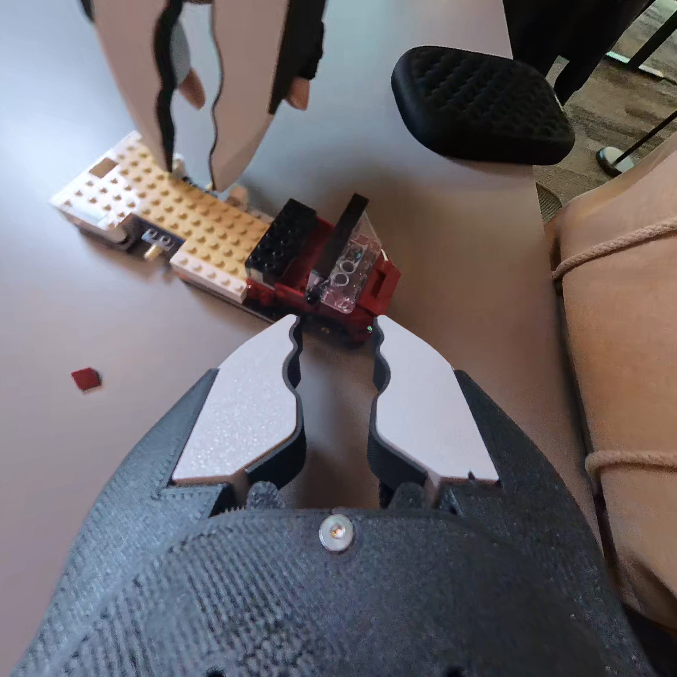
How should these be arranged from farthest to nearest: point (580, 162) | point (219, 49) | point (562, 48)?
point (580, 162), point (562, 48), point (219, 49)

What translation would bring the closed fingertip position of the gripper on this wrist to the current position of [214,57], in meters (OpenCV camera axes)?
(-0.100, -0.219, 0.086)

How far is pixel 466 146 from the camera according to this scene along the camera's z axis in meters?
0.247

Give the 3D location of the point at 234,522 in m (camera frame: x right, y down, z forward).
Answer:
(-0.019, 0.033, 0.051)

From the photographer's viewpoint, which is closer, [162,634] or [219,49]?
[162,634]

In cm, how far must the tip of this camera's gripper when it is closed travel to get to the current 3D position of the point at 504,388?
12.6

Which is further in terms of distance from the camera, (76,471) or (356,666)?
(76,471)

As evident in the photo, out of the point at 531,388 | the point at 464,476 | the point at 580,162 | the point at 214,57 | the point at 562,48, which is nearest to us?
the point at 464,476

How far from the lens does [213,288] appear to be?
0.514ft

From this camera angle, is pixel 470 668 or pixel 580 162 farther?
pixel 580 162

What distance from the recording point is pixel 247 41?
117 mm

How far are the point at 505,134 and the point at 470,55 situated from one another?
10.2 centimetres

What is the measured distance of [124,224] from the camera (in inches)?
5.98

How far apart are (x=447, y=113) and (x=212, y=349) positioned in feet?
0.879

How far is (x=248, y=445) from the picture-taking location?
69mm

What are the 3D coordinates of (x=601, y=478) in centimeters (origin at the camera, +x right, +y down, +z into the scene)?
(15.8, 8.4, 17.1)

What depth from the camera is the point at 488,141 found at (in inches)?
9.78

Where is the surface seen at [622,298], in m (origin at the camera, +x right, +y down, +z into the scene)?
(0.175, -0.025, 0.175)

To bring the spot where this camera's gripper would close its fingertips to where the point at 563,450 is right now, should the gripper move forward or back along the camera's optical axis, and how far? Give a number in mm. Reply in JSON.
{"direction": "forward", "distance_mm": 38}

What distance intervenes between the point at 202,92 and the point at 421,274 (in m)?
0.181

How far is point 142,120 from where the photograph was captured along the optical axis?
135 millimetres

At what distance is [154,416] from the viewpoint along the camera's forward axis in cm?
14.0

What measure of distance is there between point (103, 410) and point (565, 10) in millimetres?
1241

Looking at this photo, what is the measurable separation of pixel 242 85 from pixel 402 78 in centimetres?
20.2

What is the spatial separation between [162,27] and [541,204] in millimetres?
440

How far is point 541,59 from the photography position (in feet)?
2.655

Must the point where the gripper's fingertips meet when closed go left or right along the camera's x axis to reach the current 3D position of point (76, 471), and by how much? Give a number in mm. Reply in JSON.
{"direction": "left", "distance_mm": 116}
